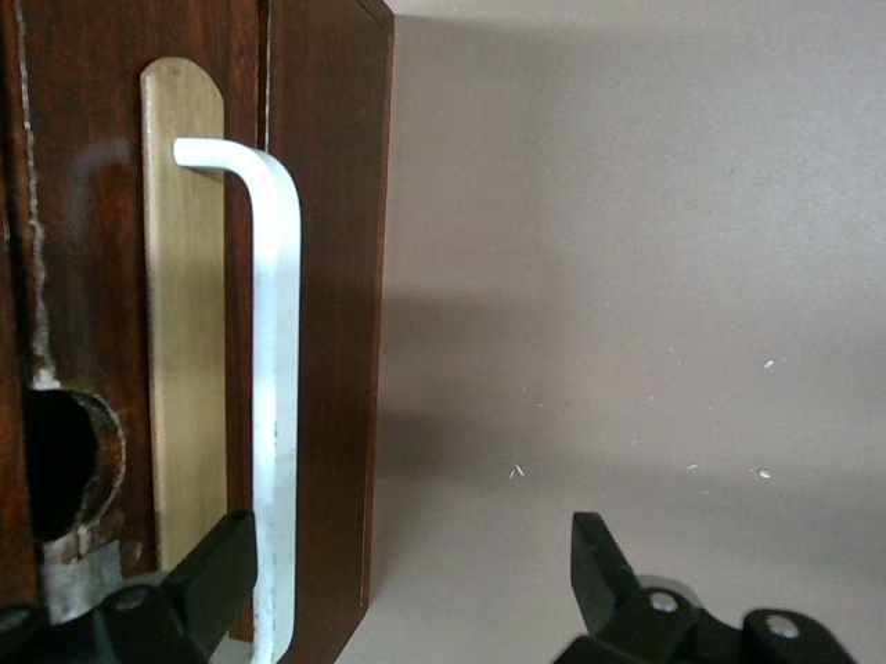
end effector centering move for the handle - Left by 3 cm and up by 10 cm
